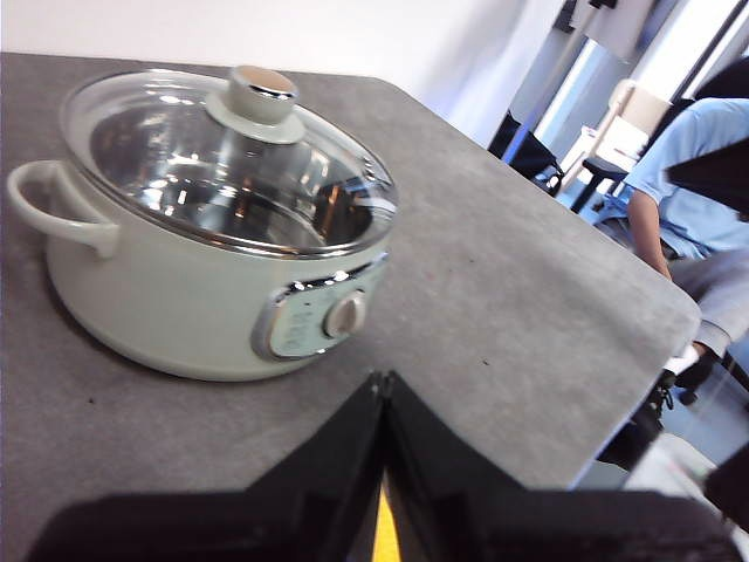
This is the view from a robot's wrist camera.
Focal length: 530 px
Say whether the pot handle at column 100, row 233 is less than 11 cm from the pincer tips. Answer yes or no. No
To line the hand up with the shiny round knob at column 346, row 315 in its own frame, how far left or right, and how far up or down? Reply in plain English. It's 2.5 cm left and 8.1 cm down.
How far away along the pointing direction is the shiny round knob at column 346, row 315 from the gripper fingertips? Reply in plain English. Roughly 22.6 cm ahead of the tips.
